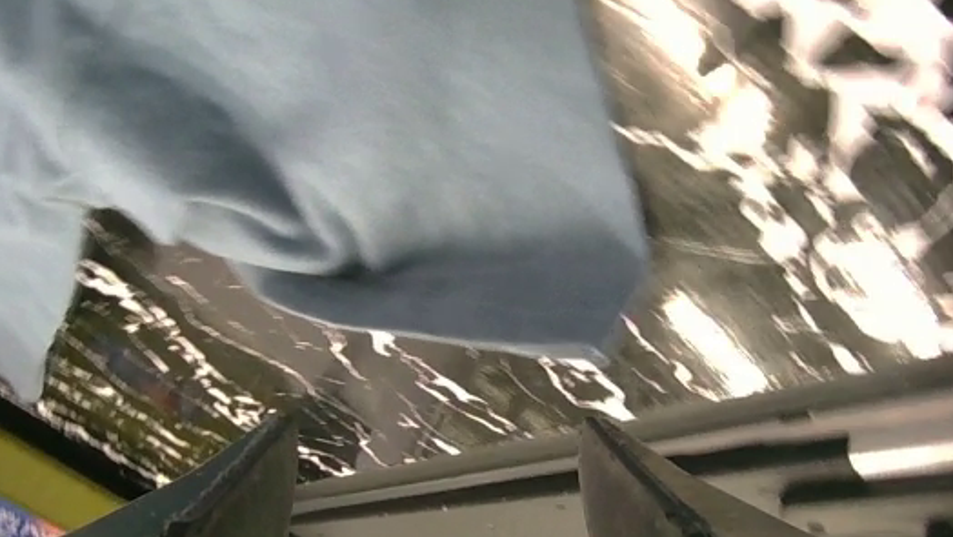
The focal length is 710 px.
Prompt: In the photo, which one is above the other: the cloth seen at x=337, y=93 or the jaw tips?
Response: the cloth seen at x=337, y=93

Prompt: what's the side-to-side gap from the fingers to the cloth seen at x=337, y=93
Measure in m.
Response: left: 0.027 m

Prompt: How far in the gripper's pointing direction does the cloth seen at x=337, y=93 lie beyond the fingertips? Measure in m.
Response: 0.096 m

